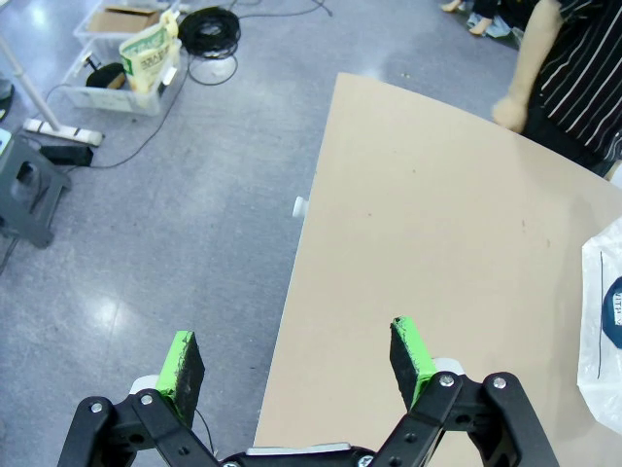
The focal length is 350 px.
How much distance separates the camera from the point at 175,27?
53.05 inches

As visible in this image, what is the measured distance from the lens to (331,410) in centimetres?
36.1

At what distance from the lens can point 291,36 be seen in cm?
177.4

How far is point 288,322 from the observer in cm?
38.6

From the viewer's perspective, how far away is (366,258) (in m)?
0.420

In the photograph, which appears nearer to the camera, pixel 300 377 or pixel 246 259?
pixel 300 377

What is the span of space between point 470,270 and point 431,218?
0.087m

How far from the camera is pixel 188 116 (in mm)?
1546

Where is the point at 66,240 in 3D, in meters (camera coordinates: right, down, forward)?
(-1.146, -0.048, 1.320)

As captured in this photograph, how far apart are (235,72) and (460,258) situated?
5.446 ft

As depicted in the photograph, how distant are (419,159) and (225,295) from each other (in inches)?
41.12

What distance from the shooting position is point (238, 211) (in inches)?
56.70

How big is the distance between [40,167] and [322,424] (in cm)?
165.8

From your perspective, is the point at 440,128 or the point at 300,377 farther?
the point at 440,128

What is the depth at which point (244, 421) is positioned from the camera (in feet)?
3.917

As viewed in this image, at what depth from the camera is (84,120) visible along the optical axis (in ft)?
4.943

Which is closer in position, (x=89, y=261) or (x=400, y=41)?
(x=89, y=261)

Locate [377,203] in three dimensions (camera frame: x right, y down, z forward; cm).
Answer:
(7.7, -6.1, 44.3)

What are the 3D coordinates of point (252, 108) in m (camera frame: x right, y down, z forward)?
(-0.320, -0.694, 1.593)

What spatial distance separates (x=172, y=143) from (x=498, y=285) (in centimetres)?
151.4

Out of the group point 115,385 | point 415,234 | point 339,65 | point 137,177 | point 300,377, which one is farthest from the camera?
point 339,65

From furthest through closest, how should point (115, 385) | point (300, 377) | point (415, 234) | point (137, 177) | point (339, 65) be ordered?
point (339, 65) > point (137, 177) > point (115, 385) > point (415, 234) > point (300, 377)

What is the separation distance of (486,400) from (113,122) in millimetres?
1934
